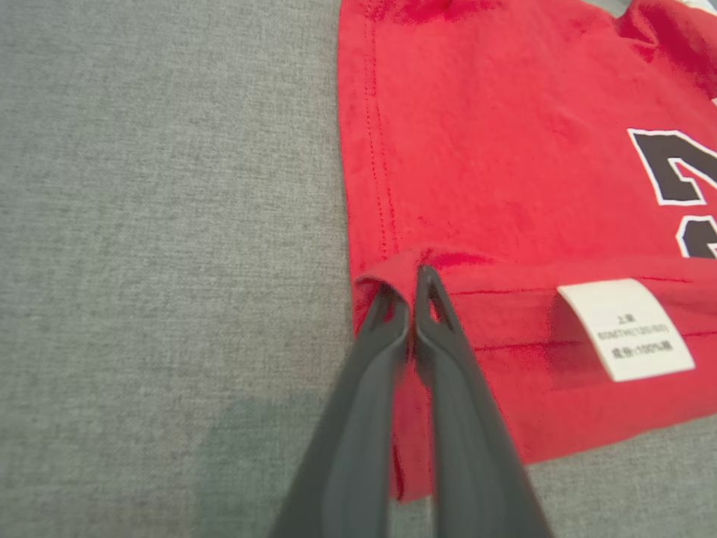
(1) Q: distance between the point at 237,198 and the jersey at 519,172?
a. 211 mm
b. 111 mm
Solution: b.
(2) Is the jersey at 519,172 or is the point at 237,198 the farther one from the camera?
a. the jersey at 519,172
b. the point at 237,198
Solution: a.
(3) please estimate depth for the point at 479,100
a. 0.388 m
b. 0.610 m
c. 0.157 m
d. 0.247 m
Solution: c.
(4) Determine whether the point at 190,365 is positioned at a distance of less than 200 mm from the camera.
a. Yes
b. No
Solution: a.
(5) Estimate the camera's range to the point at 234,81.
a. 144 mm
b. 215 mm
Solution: a.
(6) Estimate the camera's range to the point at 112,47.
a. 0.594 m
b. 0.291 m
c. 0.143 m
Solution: c.
